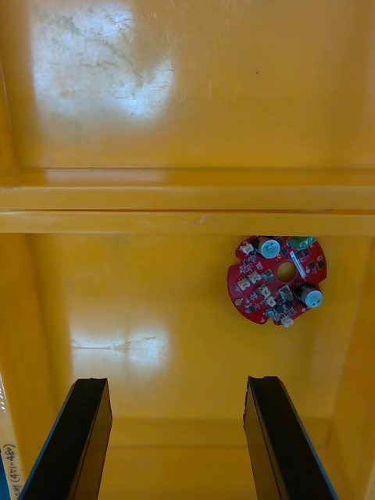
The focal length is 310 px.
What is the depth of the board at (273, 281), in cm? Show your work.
Actual span ≈ 8.7 cm
Edge pixels: (226, 280), (320, 282)
Span in pixels = sqrt((320 - 226)^2 + (282 - 280)^2) = 94 px
Distance = focal length * actual span / span in pixels = 310 * 8.7 / 94 = 28.7 cm
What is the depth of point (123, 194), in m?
0.190
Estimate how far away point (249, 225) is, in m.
0.196
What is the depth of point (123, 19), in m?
0.214
